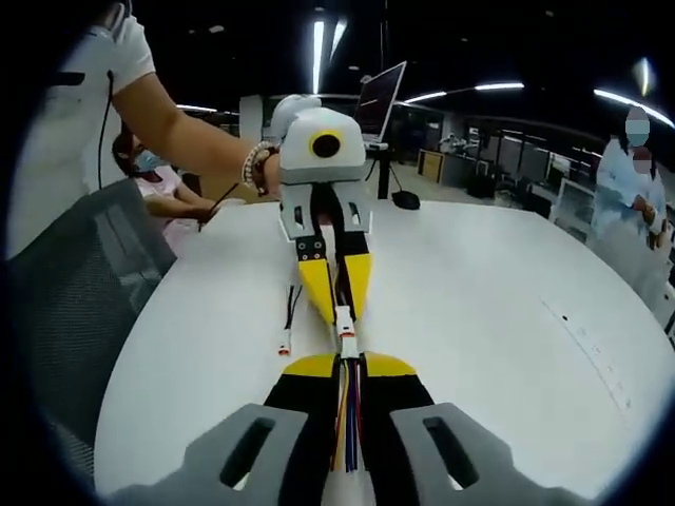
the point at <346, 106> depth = 202.9 inches
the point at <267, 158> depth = 9.4 inches
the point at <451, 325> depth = 8.6 inches
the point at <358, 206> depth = 7.8 inches
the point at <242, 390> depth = 5.8 inches
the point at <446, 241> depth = 15.6 inches
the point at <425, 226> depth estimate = 17.9 inches
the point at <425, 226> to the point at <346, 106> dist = 244.4 inches
